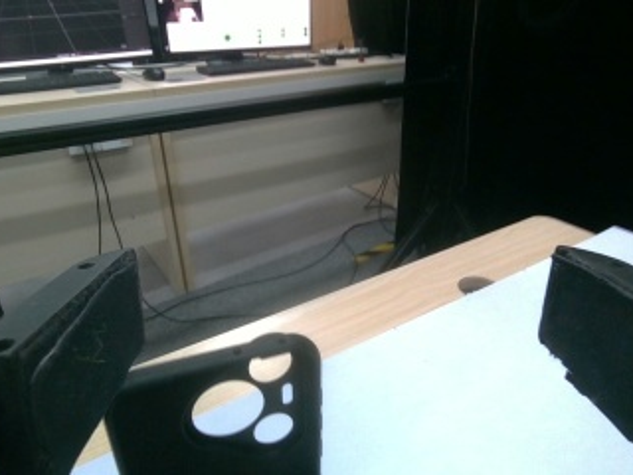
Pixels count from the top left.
Prompt: How far away does the spot at pixel (527, 428) sit from the point where this was shot (m)? A rough figure will do. Reply in plain English.
Response: Seen from the camera, the spot at pixel (527, 428) lies at a depth of 0.32 metres.

Prompt: How far does the camera sit from the black phone case at pixel (220, 410) (m)? A rough figure will do. Reply in plain English.
Response: The distance between the lens and the black phone case at pixel (220, 410) is 0.33 metres.

Prompt: Is the spot at pixel (424, 50) in front of the spot at pixel (624, 149), as seen from the camera? Reply YES or NO.
Response: NO.

Prompt: The spot at pixel (167, 293) is how far from the camera (m)? A rough figure will do. Reply in plain English.
Response: Measured from the camera, the spot at pixel (167, 293) is 1.63 metres away.

Prompt: please estimate depth for the spot at pixel (177, 258)
Report lengths in m. A rough figure will do. Reply in plain English.
Response: The distance between the lens and the spot at pixel (177, 258) is 1.50 metres.

